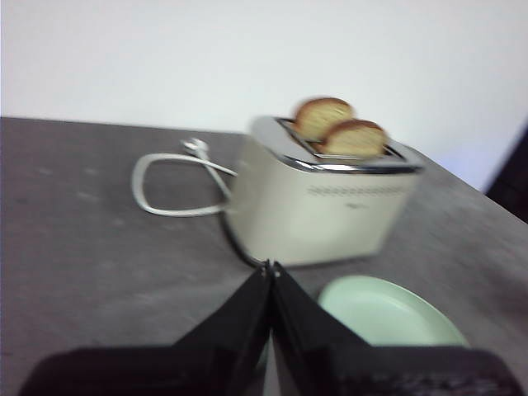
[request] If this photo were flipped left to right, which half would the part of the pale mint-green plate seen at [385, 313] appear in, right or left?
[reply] left
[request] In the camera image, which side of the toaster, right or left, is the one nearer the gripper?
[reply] left
